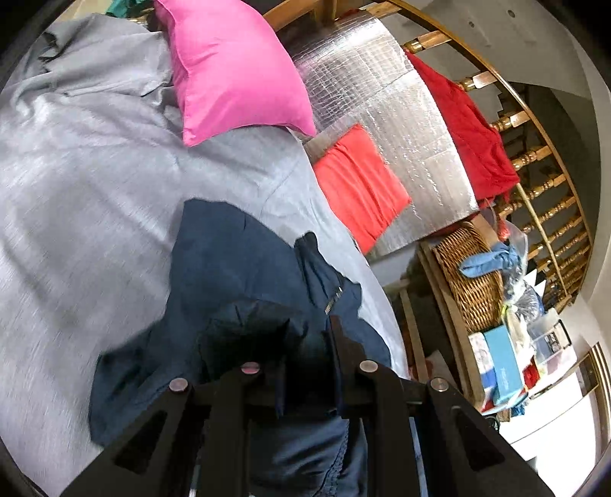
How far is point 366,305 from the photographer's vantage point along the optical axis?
57.7 centimetres

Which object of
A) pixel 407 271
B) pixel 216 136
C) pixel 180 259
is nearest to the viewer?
pixel 180 259

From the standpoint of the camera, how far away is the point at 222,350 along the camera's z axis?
0.344 feet

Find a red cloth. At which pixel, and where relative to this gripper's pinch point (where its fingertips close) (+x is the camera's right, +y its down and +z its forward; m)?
(470, 130), offset (0.717, -0.613, 0.579)

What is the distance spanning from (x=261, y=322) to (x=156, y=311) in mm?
117

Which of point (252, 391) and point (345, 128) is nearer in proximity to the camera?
point (252, 391)

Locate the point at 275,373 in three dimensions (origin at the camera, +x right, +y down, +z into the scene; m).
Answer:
(-0.012, 0.042, 0.082)

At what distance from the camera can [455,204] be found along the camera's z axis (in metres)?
0.90

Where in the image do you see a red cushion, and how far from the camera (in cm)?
[359, 184], 79.2 cm

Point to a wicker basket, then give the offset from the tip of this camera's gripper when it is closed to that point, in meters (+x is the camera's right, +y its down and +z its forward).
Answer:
(474,298), offset (0.646, 0.099, 0.591)

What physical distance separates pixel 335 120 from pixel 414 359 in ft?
3.61

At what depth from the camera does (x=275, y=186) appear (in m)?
0.45

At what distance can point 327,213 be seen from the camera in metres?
0.61

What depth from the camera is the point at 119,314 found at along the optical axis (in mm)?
132

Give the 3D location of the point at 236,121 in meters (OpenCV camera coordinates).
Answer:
(-0.103, -0.212, 0.292)

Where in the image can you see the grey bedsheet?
(96, 172)

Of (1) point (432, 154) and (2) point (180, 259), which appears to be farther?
(1) point (432, 154)

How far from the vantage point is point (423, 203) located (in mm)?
940

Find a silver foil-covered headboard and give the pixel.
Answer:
[382, 96]

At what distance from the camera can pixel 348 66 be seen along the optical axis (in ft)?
2.04

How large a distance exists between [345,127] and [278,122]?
52.1 centimetres

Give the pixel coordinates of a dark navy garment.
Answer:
(229, 275)

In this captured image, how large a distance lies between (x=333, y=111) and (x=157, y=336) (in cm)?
90.8
